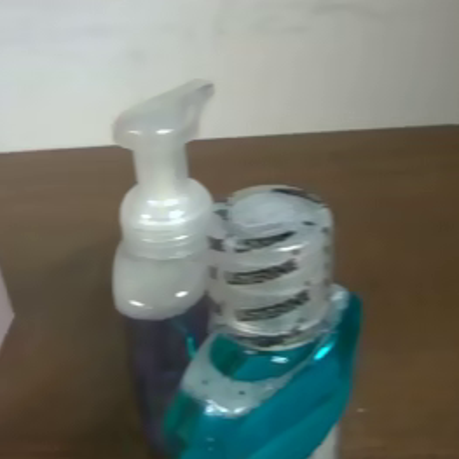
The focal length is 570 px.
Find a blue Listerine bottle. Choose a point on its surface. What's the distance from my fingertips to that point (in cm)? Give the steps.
Where the fingertips would meet: pixel (224, 407), depth: about 9.5 cm
Blue Listerine bottle: pixel (255, 411), depth: about 14.3 cm
Forward = object depth - fingertip depth = 14.3 - 9.5 = 4.8 cm
Right of the fingertips: about 0.8 cm
Down from the fingertips: about 1.9 cm
Distance = sqrt(forward^2 + right^2 + down^2) = sqrt(4.8^2 + 0.8^2 + 1.9^2) = 5.2 cm
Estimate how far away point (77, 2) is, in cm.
55.6
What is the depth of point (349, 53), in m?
0.586
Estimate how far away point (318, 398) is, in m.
0.155
